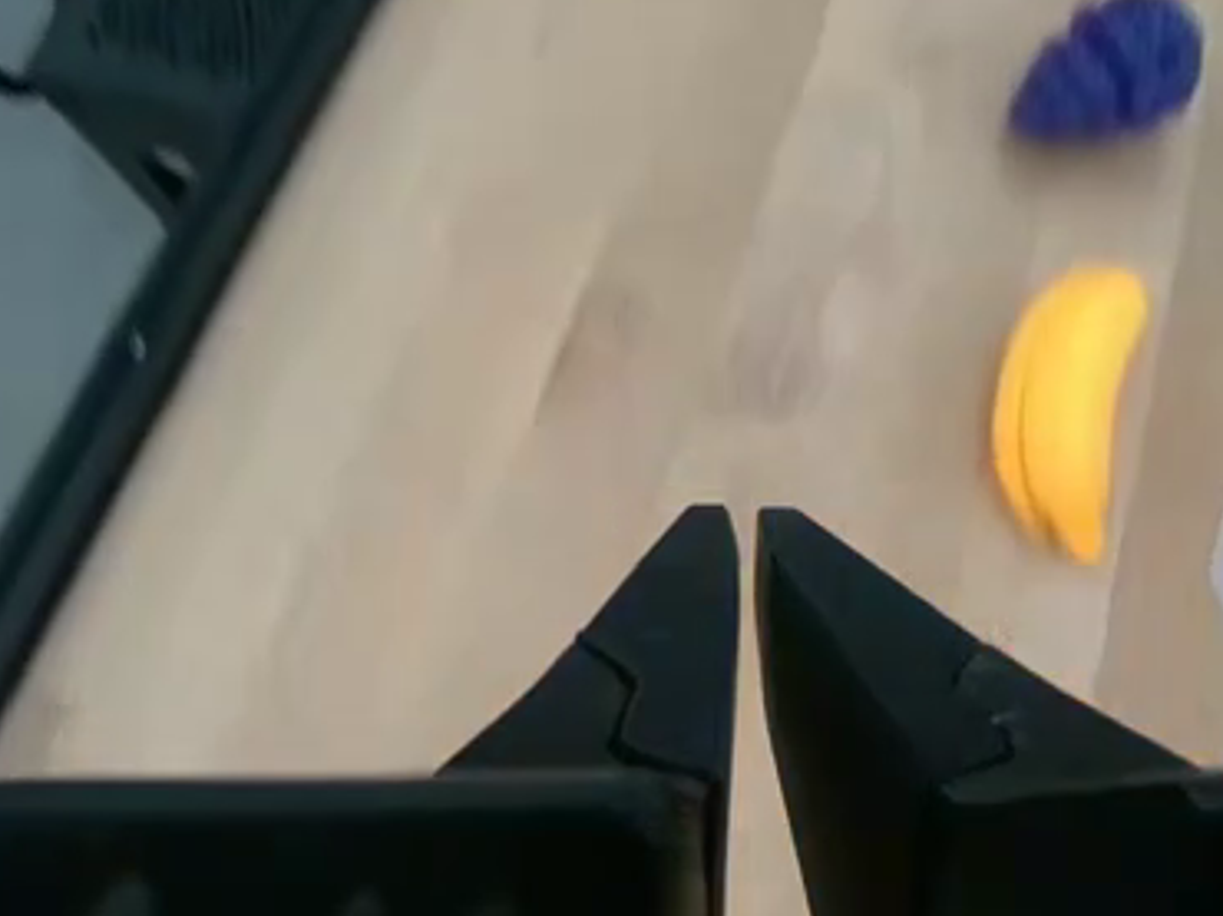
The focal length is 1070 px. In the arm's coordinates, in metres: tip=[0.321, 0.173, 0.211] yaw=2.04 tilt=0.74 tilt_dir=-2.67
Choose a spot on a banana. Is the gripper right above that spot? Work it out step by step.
Banana: at (1065, 408)
Going straight down, the gripper lands at: (692, 730)
Gap right in the image ≈ 0.107 m
Gap up in the image ≈ 0.086 m
Image right, in the arm's axes = (cos(yaw), sin(yaw)) = (cos(2.04), sin(2.04)) = (-0.452, 0.892)
Image up, in the arm's axes = (-sin(yaw), cos(yaw)) = (-0.892, -0.452)
Move = gap right * image right + gap up * image up = 0.107 * (-0.452, 0.892) + 0.086 * (-0.892, -0.452) = (-0.125, 0.057) m
Target = tip + move = (0.321, 0.173) + (-0.125, 0.057) = (0.196, 0.230) m
Length of the move = sqrt((-0.125)^2 + 0.057^2) = 0.137 m
Lined up (within 0.02 m)? 0.137 >= 0.02, so no
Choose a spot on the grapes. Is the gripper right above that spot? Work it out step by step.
Grapes: at (1108, 67)
Going straight down, the gripper lands at: (692, 730)
Gap right in the image ≈ 0.136 m
Gap up in the image ≈ 0.201 m
Image right, in the arm's axes = (cos(yaw), sin(yaw)) = (cos(2.04), sin(2.04)) = (-0.452, 0.892)
Image up, in the arm's axes = (-sin(yaw), cos(yaw)) = (-0.892, -0.452)
Move = gap right * image right + gap up * image up = 0.136 * (-0.452, 0.892) + 0.201 * (-0.892, -0.452) = (-0.241, 0.030) m
Target = tip + move = (0.321, 0.173) + (-0.241, 0.030) = (0.080, 0.203) m
Length of the move = sqrt((-0.241)^2 + 0.030^2) = 0.243 m
Lined up (within 0.02 m)? 0.243 >= 0.02, so no
